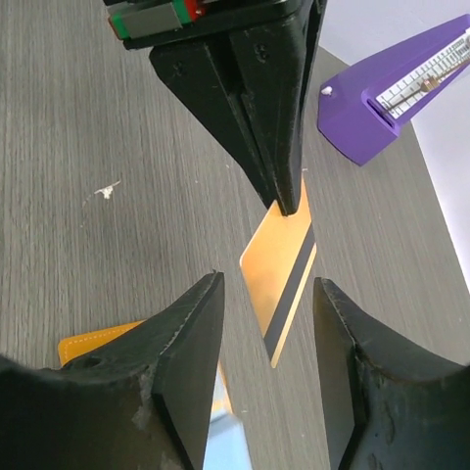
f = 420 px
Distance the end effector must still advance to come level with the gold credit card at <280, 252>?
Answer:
2.5 centimeters
